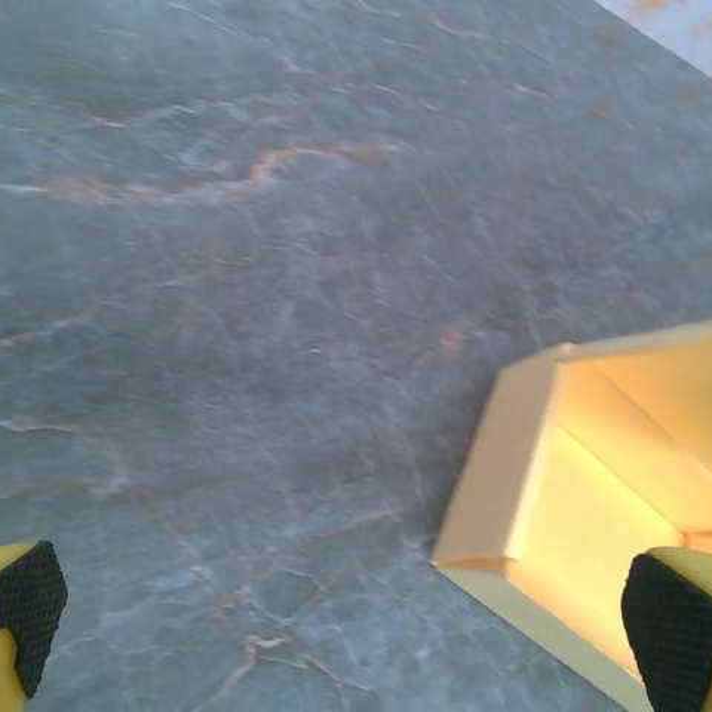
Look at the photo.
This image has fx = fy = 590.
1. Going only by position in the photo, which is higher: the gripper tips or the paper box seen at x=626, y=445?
The paper box seen at x=626, y=445
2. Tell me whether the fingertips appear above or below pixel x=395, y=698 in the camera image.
Above
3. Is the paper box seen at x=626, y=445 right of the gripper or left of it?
Right
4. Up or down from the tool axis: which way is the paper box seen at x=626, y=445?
Down
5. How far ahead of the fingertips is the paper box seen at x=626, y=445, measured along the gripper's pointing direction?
164mm
